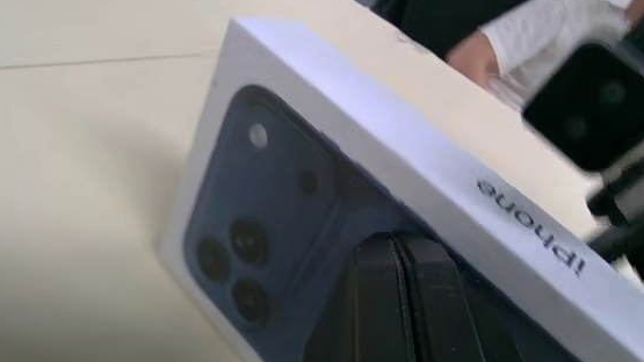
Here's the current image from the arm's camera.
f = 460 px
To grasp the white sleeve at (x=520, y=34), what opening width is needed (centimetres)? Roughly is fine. approx. 11cm
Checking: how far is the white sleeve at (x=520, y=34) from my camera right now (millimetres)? approx. 961mm
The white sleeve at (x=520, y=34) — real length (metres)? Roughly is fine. approx. 0.18m
